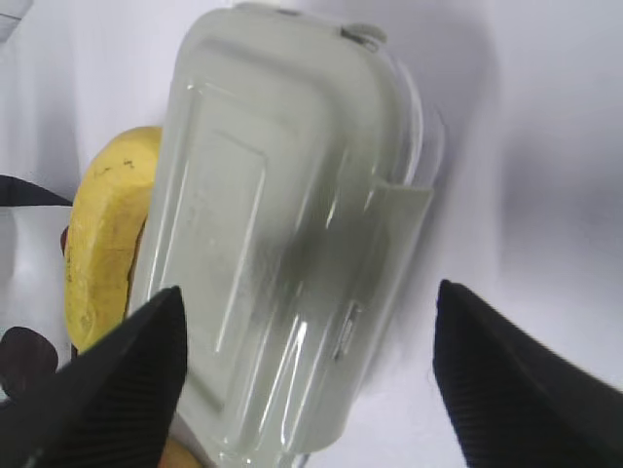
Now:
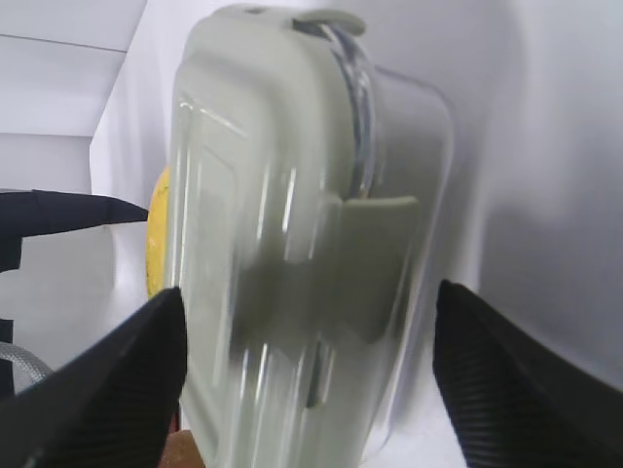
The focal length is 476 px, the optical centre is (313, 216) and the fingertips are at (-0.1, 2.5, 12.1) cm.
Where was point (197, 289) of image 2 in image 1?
[194, 264]
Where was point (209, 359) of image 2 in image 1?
[214, 329]
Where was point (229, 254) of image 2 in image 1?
[253, 231]
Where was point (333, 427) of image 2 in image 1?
[341, 381]
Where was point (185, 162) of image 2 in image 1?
[186, 144]
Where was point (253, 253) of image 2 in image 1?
[292, 229]
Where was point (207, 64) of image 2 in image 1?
[228, 54]
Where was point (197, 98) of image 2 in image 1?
[212, 83]
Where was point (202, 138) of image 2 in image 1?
[215, 123]
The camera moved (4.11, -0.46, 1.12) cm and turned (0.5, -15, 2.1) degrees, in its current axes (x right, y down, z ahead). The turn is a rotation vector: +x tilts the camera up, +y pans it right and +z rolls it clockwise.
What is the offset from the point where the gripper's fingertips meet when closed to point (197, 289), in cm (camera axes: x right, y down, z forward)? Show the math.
Match in image 1: (194, 264)
Lens distortion: small
Without the rotation = (194, 264) rotated by (-0.5, 15, -2.1) degrees = (323, 269)
Disparity in x = 323 - 197 = 126 px
Pixels from centre = 323 - 313 = 10 px
Depth = (focal length · move right - pixels from centre · move ahead) / disparity = (476 · 4.11 - 10 · 1.12) / 126 = (1956.36 - 11.2) / 126 = 1945.16 / 126 = 15.4 cm
Right of the camera = (x - centre x) · depth / focal length = (197 - 313) · 15.4 / 476 = -3.8 cm
Down from the camera = (y - centre y) · depth / focal length = (289 - 216) · 15.4 / 476 = 2.4 cm
Offset = (right, down, depth) - fingertips = (-3.8, 2.4, 15.4) - (-0.1, 2.5, 12.1) = (-3.7, -0.1, 3.3) cm
Between the fingers? no
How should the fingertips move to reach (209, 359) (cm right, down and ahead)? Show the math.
Match in image 1: (214, 329)
Lens distortion: small
Without the rotation = (214, 329) rotated by (-0.5, 15, -2.1) degrees = (344, 333)
Disparity in x = 344 - 209 = 135 px
Pixels from centre = 344 - 313 = 31 px
Depth = (focal length · move right - pixels from centre · move ahead) / disparity = (476 · 4.11 - 31 · 1.12) / 135 = (1956.36 - 34.72) / 135 = 1921.64 / 135 = 14.2 cm
Right of the camera = (x - centre x) · depth / focal length = (209 - 313) · 14.2 / 476 = -3.1 cm
Down from the camera = (y - centre y) · depth / focal length = (359 - 216) · 14.2 / 476 = 4.3 cm
Offset = (right, down, depth) - fingertips = (-3.1, 4.3, 14.2) - (-0.1, 2.5, 12.1) = (-3.0, 1.8, 2.1) cm
Between the fingers? no
